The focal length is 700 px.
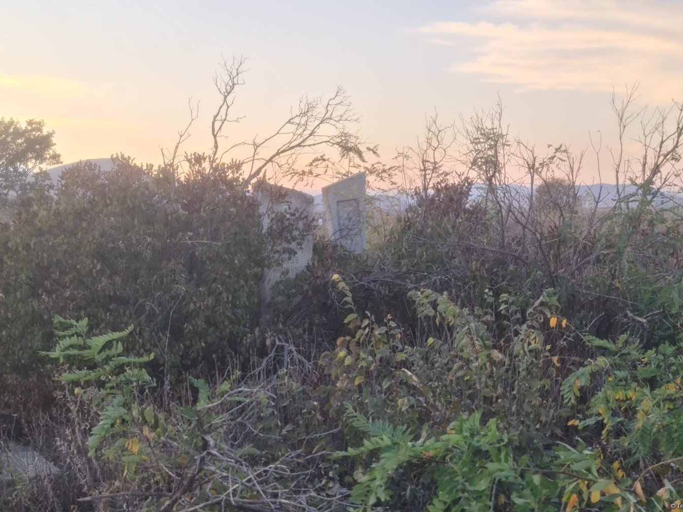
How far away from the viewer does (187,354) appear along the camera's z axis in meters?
6.27

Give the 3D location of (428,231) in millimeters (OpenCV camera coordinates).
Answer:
(969, -276, 7779)

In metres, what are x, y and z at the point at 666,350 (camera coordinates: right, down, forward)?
(1.86, 0.54, 3.96)

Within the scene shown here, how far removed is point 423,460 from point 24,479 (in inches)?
104

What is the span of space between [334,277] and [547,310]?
1.26m

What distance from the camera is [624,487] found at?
8.56 ft

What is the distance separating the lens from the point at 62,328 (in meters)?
5.86

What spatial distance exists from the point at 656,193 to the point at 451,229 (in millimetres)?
2254

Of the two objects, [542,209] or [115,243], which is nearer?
[115,243]

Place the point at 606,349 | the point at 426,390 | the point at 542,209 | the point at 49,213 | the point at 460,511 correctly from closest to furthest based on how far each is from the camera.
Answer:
the point at 460,511 → the point at 426,390 → the point at 606,349 → the point at 49,213 → the point at 542,209

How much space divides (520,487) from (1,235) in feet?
17.0

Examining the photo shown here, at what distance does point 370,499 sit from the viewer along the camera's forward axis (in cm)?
276

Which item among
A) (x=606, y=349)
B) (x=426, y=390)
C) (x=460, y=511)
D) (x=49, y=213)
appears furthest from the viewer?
(x=49, y=213)

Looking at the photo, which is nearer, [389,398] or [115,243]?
[389,398]

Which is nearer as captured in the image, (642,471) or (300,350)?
(642,471)

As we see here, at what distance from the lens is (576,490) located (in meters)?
2.62

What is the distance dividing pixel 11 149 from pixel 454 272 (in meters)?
27.2

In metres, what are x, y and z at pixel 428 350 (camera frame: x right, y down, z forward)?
(0.48, 0.52, 3.86)

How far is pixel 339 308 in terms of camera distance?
23.5 ft

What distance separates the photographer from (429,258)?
7.32 m

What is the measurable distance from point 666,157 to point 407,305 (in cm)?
323

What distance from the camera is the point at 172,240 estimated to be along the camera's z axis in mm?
6392

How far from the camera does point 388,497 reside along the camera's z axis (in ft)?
9.68
